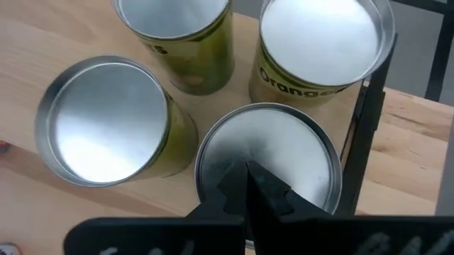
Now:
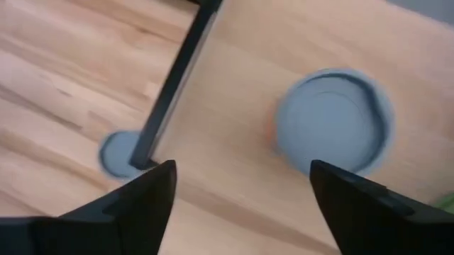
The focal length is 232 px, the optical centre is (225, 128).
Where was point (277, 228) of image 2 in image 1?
[117, 198]
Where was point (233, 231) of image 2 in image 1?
[78, 206]
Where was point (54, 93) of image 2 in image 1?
out of view
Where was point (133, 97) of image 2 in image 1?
out of view
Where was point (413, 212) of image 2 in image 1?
on the gripper
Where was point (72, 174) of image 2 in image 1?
out of view
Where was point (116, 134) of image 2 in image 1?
out of view
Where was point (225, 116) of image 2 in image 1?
out of view
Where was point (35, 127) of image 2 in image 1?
out of view
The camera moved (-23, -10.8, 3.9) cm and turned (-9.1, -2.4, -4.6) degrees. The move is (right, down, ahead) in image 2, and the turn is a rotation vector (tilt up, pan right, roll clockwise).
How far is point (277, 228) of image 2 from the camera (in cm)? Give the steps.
In image 1: (117, 198)
Lens distortion: small
With the camera's turn undone = (117, 198) rotated by (9.1, 2.4, 4.6) degrees = (128, 151)
Disparity in x = 128 − 277 = -149 px
Pixels from centre = 128 − 225 = -97 px
Depth = (focal length × move right − pixels from centre × move ahead) ÷ disparity = (232 × (-23) − (-97) × 3.9) ÷ (-149) = (-5336 − (-378.3)) ÷ (-149) = -4957.7 ÷ (-149) = 33.3 cm
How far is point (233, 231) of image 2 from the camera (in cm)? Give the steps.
In image 1: (78, 206)
Lens distortion: small
With the camera's turn undone = (78, 206) rotated by (9.1, 2.4, 4.6) degrees = (92, 155)
Disparity in x = 92 − 233 = -141 px
Pixels from centre = 92 − 225 = -133 px
Depth = (focal length × move right − pixels from centre × move ahead) ÷ disparity = (232 × (-23) − (-133) × 3.9) ÷ (-141) = (-5336 − (-518.7)) ÷ (-141) = -4817.3 ÷ (-141) = 34.2 cm
